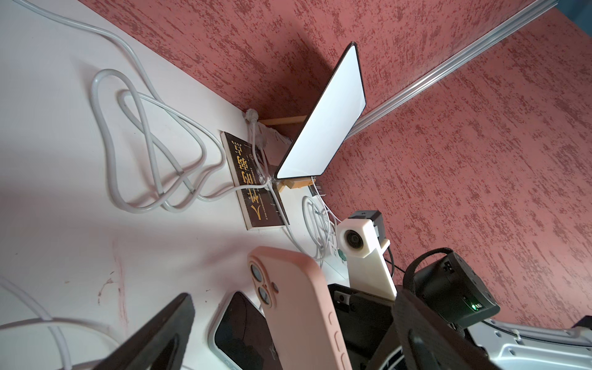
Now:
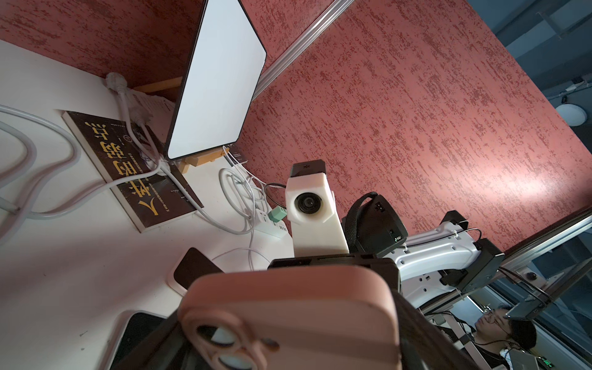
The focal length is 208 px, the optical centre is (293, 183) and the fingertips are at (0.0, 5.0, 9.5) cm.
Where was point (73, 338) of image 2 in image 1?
[201, 290]
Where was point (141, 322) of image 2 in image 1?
[240, 300]
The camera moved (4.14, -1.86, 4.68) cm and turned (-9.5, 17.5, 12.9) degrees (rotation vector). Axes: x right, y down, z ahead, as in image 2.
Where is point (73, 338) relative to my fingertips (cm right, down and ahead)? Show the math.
Match in image 1: (201, 290)
Lens distortion: small
With the camera's turn undone = (201, 290) rotated by (9.5, -17.5, -12.9) degrees = (151, 291)
Shift in x = 151 - 73 = 78 px
Pixels from centre = 151 - 293 = -142 px
Depth = (focal length * move right - pixels from centre * move ahead) / shift = (208 * 4.14 - (-142) * 4.68) / 78 = (861.12 - (-664.56)) / 78 = 1525.68 / 78 = 19.6 cm
Right of the camera ~ -20.9 cm
Down from the camera ~ 13.7 cm
Offset = (right, down, depth) - fingertips = (-20.9, 13.7, 19.6) - (0.0, 5.0, 9.5) = (-20.9, 8.7, 10.1) cm
Is that point where the fingertips would close? no
